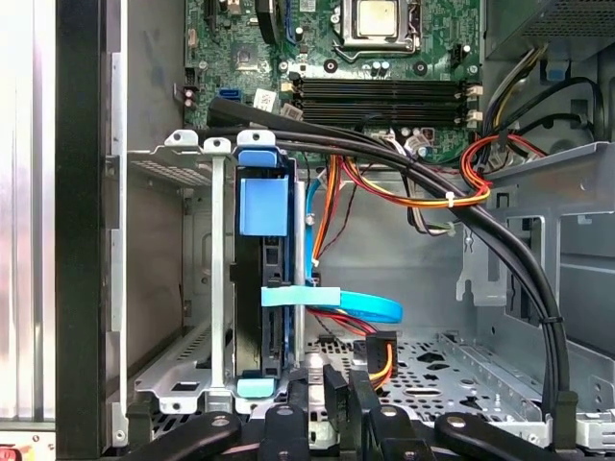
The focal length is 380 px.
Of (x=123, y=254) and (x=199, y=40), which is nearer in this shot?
(x=123, y=254)

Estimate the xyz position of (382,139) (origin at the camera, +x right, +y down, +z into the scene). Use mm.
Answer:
(57, -72, 287)

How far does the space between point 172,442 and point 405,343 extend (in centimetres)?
25.9

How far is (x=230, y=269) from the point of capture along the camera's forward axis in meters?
0.177

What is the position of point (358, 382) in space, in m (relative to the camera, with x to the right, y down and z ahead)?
(0.018, 0.053, 0.136)

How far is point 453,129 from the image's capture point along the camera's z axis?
1.033ft

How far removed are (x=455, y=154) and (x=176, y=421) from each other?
278 mm

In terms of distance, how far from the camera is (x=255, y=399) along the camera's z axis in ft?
0.568

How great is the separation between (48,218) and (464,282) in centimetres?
34.9

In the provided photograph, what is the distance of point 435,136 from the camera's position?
1.031 feet

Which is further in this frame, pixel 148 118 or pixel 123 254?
pixel 148 118

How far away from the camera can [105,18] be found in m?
0.158

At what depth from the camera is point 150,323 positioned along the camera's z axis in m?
0.239

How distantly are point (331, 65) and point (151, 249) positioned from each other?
0.664 ft

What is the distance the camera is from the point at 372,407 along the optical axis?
0.115 m

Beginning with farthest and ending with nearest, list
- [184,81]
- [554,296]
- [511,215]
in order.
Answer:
[184,81] > [511,215] > [554,296]

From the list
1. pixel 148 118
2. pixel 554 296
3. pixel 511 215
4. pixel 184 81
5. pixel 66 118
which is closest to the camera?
pixel 66 118

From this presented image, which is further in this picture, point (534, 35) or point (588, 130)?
point (588, 130)

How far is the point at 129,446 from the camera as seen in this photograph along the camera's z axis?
16.2cm

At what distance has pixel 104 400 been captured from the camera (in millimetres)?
160

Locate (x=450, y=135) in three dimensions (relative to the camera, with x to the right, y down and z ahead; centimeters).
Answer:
(11.8, -8.3, 31.5)

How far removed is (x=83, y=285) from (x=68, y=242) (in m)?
0.019
